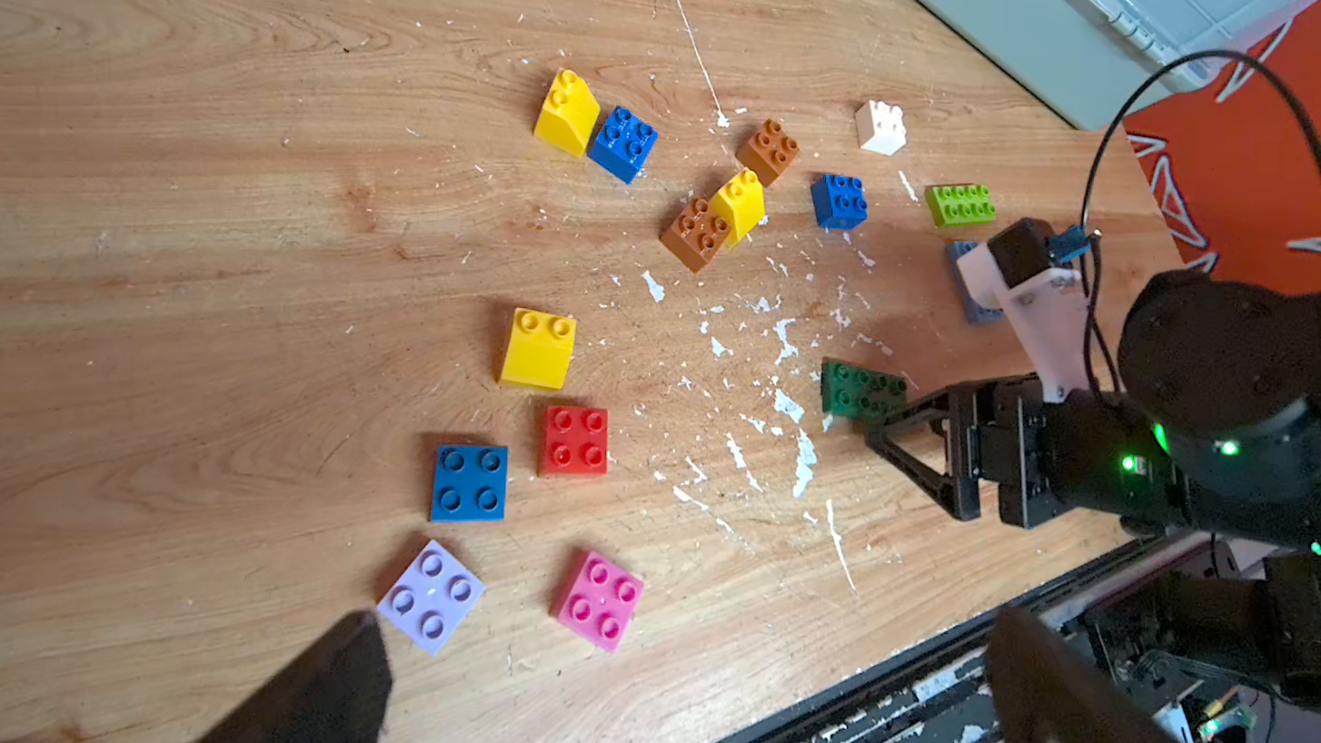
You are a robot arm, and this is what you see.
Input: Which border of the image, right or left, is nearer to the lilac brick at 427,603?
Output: Left
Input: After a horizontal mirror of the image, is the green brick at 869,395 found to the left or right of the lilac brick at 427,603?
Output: Left
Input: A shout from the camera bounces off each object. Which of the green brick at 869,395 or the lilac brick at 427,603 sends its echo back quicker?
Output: The lilac brick
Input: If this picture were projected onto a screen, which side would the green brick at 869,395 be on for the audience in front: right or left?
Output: Right
